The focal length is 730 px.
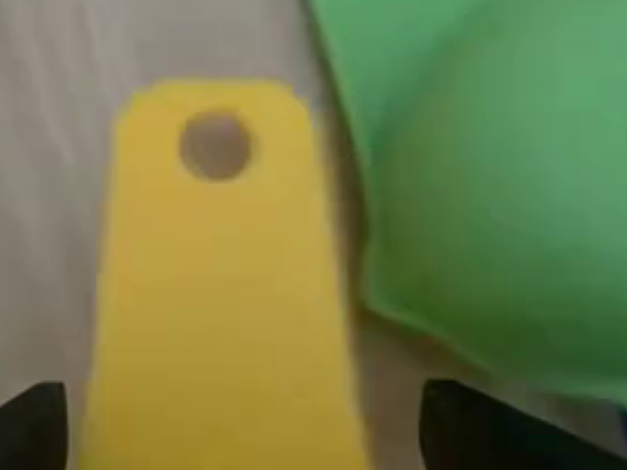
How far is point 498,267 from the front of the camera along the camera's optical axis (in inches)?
3.97

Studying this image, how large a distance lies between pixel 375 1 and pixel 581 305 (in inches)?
2.22

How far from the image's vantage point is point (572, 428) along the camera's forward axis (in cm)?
12.7

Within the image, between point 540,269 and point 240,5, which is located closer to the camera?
point 540,269

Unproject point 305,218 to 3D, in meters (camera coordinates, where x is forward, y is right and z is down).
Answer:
(0.098, -0.001, -0.002)

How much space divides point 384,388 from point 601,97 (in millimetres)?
53

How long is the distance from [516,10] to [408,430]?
0.213 feet

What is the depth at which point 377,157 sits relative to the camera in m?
0.12

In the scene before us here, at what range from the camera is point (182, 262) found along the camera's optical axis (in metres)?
0.09

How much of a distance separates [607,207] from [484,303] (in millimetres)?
20

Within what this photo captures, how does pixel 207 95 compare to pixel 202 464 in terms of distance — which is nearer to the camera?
pixel 202 464

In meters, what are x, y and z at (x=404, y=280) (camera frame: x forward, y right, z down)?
(0.112, 0.013, 0.007)

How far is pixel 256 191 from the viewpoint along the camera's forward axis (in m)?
0.10

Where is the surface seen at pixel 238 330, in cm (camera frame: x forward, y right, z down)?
(9.0, -1.0, 1.2)

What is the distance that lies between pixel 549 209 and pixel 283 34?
5.0cm

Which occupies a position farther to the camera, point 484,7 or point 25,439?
point 484,7

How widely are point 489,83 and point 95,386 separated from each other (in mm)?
64

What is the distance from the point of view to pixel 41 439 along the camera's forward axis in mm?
84

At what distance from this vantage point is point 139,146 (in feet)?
0.33

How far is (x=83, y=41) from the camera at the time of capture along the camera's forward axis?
114 mm

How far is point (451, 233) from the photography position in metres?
0.10
